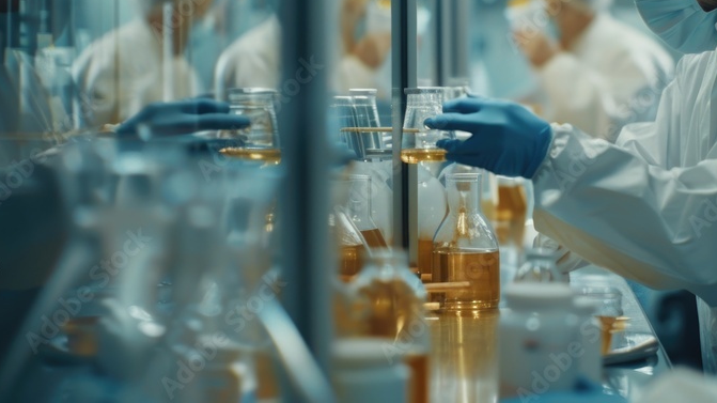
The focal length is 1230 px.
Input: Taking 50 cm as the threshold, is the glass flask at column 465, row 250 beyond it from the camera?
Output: yes
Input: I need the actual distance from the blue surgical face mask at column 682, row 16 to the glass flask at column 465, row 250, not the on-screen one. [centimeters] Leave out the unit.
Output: 37.6
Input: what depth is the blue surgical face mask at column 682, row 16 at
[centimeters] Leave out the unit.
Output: 143.5
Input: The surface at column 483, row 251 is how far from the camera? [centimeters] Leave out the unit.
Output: 134.8
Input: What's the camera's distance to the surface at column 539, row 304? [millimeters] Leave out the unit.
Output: 985
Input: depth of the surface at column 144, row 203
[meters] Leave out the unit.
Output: 0.899
